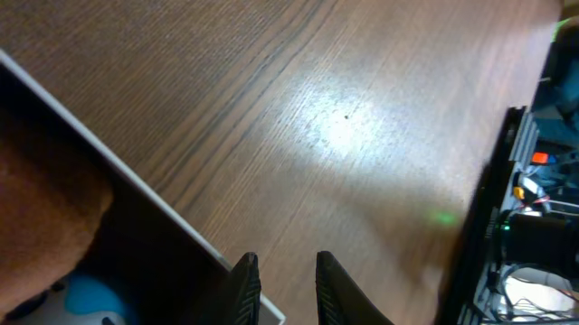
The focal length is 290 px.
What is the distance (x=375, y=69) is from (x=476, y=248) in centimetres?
26.0

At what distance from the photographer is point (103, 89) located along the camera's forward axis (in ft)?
0.509

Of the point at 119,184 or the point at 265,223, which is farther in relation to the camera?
the point at 265,223

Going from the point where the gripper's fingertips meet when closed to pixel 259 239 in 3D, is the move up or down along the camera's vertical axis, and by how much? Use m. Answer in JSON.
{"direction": "down", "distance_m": 0.021}

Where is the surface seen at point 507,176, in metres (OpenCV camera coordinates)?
(0.288, 0.018, 0.387)

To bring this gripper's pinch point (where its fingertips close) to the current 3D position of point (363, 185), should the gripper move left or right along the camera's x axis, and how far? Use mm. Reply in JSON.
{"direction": "right", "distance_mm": 67}

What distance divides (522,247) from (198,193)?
37.2 centimetres

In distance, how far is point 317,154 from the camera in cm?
23.6

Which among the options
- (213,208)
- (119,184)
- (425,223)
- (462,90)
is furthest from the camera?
(462,90)

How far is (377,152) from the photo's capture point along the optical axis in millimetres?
276

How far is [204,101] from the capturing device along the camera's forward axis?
18.5cm

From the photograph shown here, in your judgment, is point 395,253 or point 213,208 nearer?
point 213,208

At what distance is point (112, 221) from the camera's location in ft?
0.521

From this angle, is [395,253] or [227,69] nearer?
[227,69]

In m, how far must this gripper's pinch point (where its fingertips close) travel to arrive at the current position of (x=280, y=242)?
0.125

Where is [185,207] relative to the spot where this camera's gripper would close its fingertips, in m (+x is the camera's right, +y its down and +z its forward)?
(-0.063, -0.007, 0.084)

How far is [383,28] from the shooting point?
0.279m

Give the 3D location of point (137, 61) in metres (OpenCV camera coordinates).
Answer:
(-0.086, -0.057, 0.164)

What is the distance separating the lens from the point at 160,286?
0.172 m

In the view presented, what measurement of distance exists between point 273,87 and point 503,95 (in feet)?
1.303

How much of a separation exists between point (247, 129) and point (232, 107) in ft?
0.058

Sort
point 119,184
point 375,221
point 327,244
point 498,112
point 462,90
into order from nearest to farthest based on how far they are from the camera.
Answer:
point 119,184 → point 327,244 → point 375,221 → point 462,90 → point 498,112

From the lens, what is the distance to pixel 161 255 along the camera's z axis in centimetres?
17.3

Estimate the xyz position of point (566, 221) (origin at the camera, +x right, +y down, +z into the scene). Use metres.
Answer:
(0.299, 0.063, 0.314)

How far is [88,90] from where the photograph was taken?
0.151 m

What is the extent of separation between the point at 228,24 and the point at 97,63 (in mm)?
82

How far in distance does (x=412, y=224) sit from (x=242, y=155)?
20.6 centimetres
